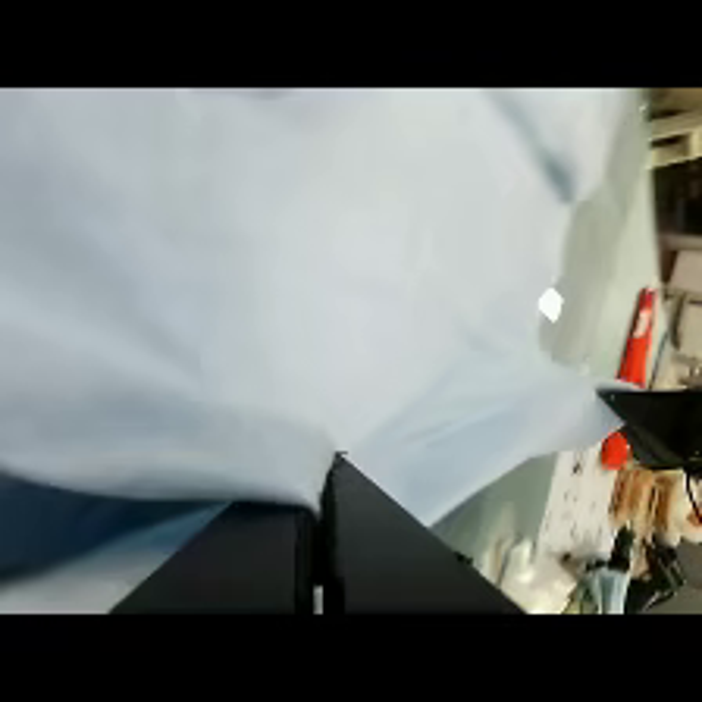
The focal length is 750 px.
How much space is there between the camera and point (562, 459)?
97.4 cm

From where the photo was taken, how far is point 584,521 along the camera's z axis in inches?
47.62

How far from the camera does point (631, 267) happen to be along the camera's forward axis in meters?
1.117

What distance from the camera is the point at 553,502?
96.9 cm
